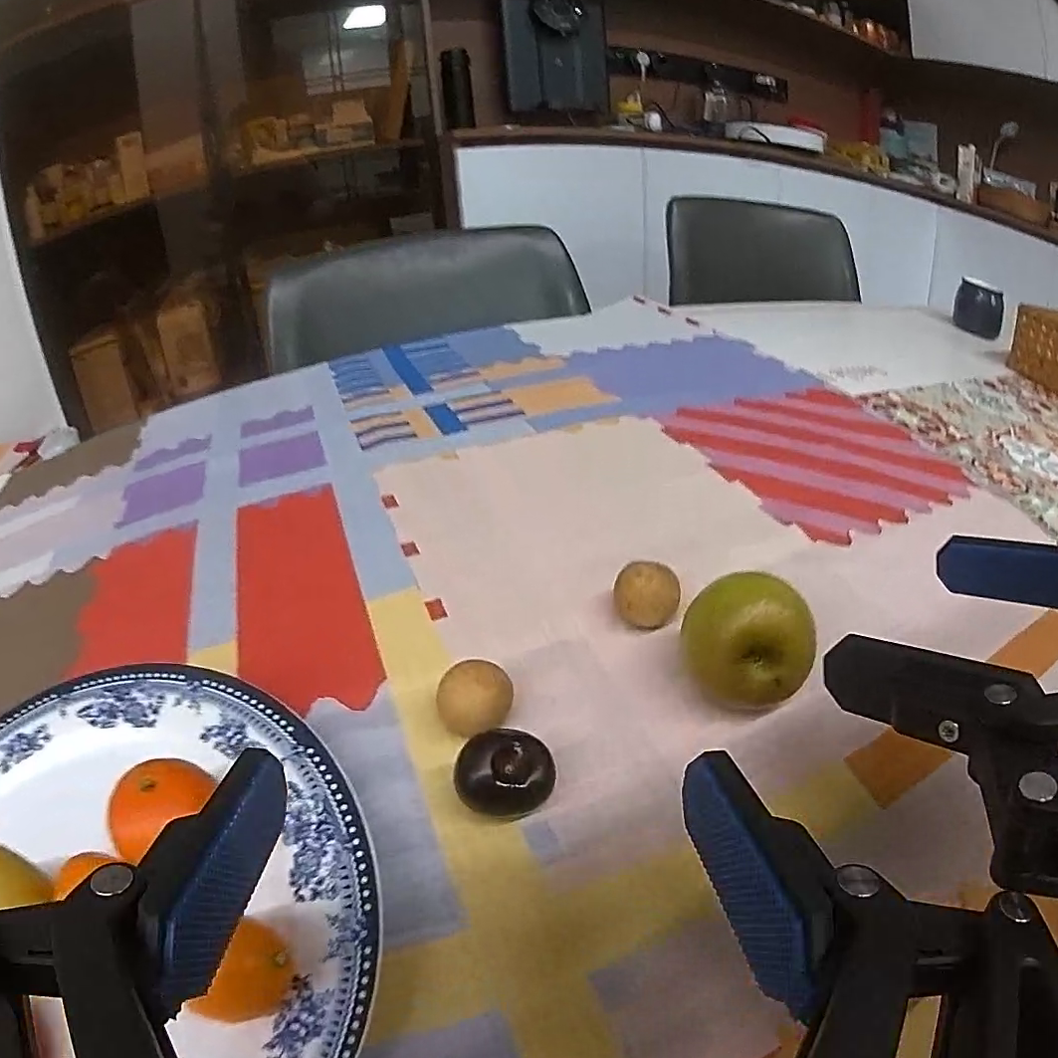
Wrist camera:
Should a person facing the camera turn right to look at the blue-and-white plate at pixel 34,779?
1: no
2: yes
2
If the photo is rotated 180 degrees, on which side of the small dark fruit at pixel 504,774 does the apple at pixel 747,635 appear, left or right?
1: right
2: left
2
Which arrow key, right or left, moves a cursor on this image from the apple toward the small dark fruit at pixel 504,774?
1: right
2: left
2
